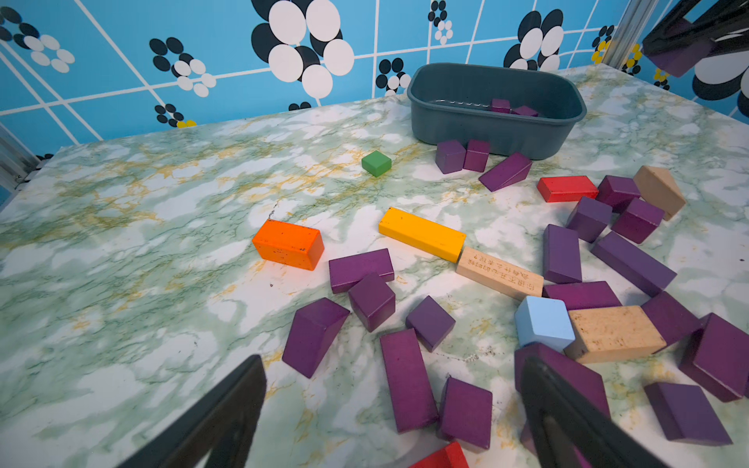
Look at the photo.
Do we move right or left to line up with the yellow bar at 419,233? -> Right.
If the hand keeps moving straight where it points, how far until the fingertips are level with the orange block at 290,244? -> 0.151 metres.
By how much, and which way, is the purple cube at 318,320 off to the side of the gripper? -> 0.054 metres to the left.
What's the forward offset of the purple cube at 318,320 from the fingertips along the tool axis? -> 0.087 metres.
In this image, how far are the gripper's fingertips from the long purple brick at 630,262? -> 0.286 metres.
fingertips to the yellow bar at 419,233, forward component along the gripper's pointing direction only? -> 0.181 metres.
